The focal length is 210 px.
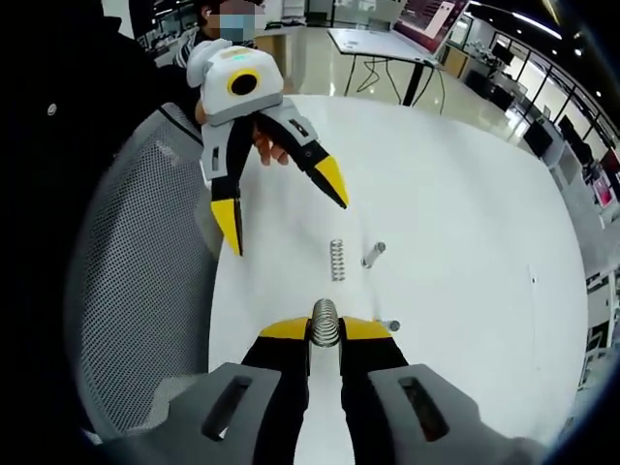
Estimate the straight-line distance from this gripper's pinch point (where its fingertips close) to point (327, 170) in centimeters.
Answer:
13.0

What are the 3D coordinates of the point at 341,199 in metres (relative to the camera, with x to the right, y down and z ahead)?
(0.021, -0.027, 0.186)

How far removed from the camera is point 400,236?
0.278 meters

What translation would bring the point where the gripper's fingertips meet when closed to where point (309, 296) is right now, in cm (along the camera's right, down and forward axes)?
(-1.5, 2.0, 11.1)

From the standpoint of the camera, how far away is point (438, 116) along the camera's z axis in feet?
1.509

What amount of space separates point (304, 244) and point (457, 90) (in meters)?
4.352

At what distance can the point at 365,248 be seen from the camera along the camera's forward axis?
0.879 ft

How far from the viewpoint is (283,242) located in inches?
10.55

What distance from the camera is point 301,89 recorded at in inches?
74.20

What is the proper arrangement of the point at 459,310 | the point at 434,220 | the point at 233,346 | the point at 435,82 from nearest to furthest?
the point at 233,346, the point at 459,310, the point at 434,220, the point at 435,82

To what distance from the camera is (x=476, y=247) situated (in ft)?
0.899

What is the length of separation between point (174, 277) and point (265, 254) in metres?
0.127

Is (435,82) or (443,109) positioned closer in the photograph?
(443,109)

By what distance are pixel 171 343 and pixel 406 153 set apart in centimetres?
49.8

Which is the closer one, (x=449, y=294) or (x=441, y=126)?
(x=449, y=294)

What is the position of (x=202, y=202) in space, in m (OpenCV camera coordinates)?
(-0.164, -0.037, 0.257)

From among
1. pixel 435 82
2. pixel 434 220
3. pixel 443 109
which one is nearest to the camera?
pixel 434 220

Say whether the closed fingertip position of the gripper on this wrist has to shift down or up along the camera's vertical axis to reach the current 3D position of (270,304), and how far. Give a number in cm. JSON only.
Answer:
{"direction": "down", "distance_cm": 2.9}

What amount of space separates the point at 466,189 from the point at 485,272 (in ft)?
0.572

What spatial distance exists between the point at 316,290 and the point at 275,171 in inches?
7.87

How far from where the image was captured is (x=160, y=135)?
0.579ft

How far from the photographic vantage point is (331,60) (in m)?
2.267

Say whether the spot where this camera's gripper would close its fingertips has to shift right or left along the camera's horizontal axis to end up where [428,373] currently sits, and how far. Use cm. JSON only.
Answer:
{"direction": "right", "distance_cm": 3.2}

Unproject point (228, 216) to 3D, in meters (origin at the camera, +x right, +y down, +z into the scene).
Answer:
(-0.078, -0.011, 0.166)

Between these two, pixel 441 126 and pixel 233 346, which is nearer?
pixel 233 346

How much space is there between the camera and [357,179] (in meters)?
0.323

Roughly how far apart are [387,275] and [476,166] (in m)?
0.382
